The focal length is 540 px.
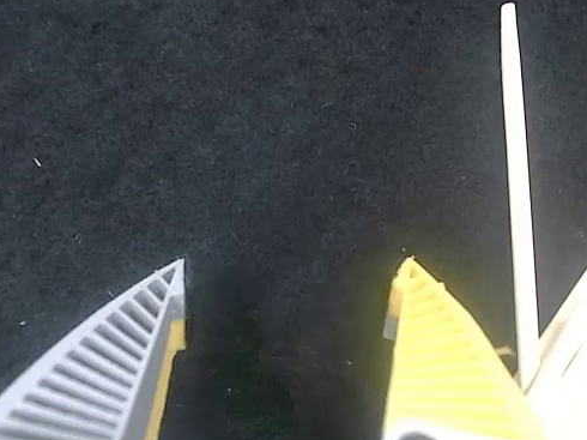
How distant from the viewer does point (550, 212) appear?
184 mm

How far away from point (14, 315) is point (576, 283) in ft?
0.55

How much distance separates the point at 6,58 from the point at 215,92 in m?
0.06

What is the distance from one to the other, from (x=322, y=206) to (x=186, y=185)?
41 mm

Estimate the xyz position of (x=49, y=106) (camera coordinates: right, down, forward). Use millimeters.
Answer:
(-69, -32, 148)

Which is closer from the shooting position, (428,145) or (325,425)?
(325,425)

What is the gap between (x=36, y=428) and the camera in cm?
7.5

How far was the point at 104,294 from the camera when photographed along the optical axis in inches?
5.64

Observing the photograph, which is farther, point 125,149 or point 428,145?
point 428,145

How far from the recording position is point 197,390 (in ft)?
0.48

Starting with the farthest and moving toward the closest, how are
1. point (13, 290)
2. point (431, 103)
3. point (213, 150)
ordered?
1. point (431, 103)
2. point (213, 150)
3. point (13, 290)

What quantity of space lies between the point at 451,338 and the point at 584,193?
0.11m

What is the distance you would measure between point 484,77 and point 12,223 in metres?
0.15

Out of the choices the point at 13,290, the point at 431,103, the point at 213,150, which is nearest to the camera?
the point at 13,290

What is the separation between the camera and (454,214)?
0.17 metres

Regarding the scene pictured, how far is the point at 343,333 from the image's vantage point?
15.9 cm

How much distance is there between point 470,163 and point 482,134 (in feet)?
0.04

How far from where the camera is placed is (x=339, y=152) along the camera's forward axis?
16.8cm

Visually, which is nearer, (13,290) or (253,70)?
(13,290)

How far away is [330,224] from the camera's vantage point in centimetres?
16.3

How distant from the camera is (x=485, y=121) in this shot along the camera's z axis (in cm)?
18.4

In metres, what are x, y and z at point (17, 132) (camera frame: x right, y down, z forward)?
(-0.076, -0.024, 0.144)

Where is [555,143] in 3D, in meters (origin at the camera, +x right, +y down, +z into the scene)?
(0.087, -0.026, 0.190)
